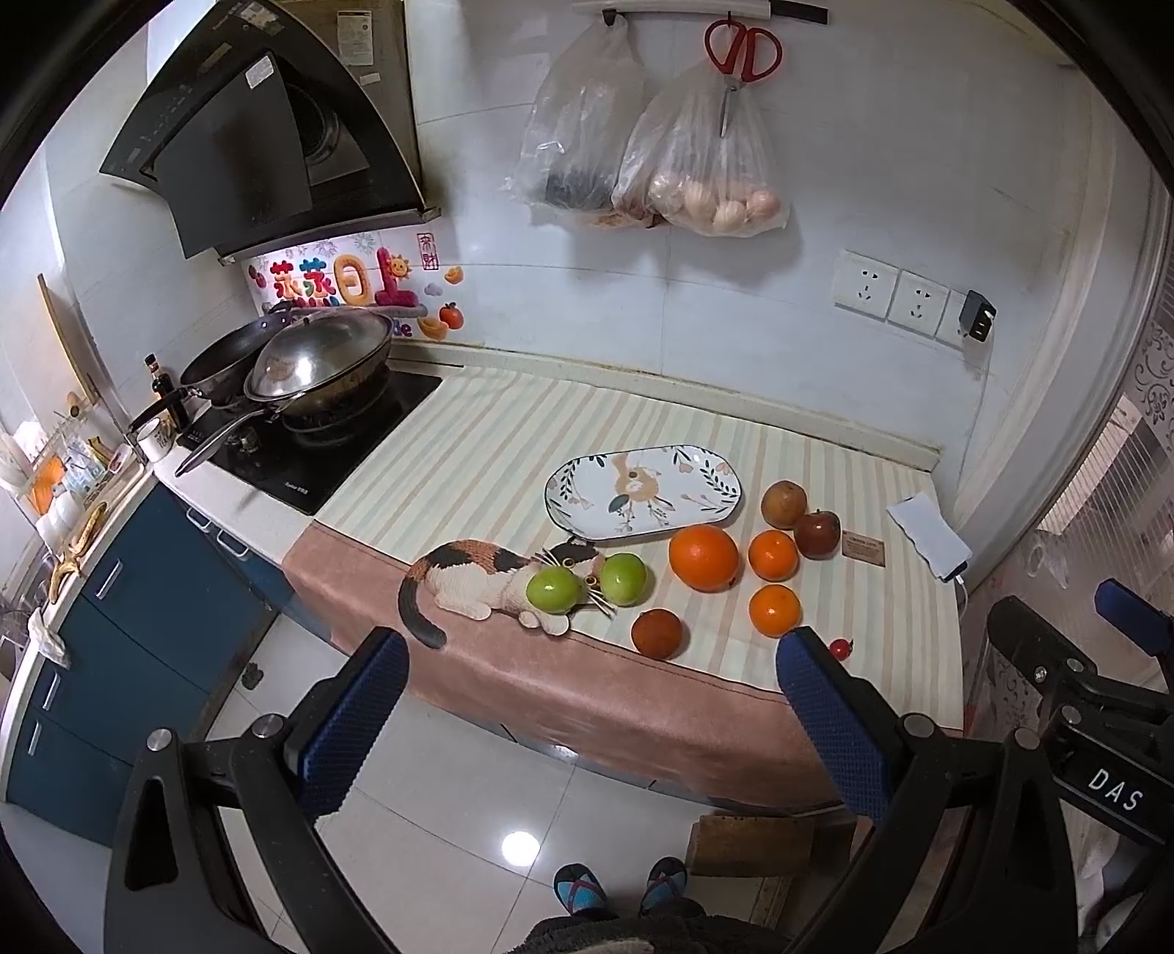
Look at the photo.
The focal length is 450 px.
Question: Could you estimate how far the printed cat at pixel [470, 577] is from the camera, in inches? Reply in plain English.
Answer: Around 22.3 inches.

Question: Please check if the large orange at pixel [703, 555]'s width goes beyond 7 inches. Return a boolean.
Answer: false

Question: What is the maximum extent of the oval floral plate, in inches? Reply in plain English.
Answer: I make the oval floral plate about 11.1 inches.

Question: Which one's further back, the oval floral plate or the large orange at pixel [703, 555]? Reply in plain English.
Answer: Probably the oval floral plate.

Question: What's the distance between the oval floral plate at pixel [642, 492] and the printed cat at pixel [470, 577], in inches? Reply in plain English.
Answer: My estimate is 10.7 inches.

